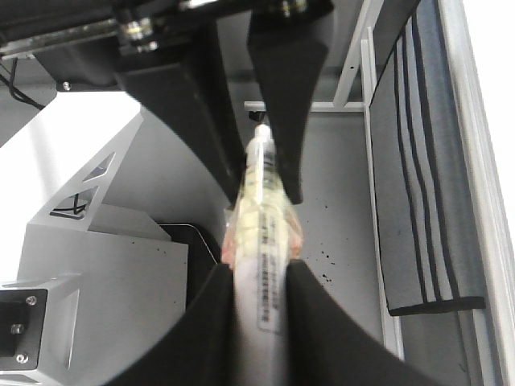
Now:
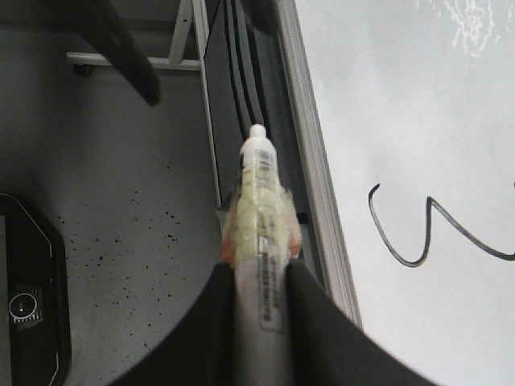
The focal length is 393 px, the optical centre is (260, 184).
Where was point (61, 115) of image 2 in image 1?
hidden
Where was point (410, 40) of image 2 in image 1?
out of view
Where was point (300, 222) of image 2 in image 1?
[476, 309]
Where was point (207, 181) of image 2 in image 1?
[364, 223]
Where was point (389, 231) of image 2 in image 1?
out of view
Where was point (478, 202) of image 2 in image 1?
out of view
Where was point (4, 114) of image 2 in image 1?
[194, 155]
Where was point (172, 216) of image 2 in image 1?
[327, 256]
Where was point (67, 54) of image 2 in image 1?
[245, 103]
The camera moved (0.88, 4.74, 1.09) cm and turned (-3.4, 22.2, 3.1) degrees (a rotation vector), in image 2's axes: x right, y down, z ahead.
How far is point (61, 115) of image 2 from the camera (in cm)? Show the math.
Match in image 1: hidden, so can't triangulate
Depth by eye ~ 109.3 cm
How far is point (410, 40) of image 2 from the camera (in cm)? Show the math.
Match in image 1: out of view, so can't triangulate
Depth by eye ~ 29.4 cm
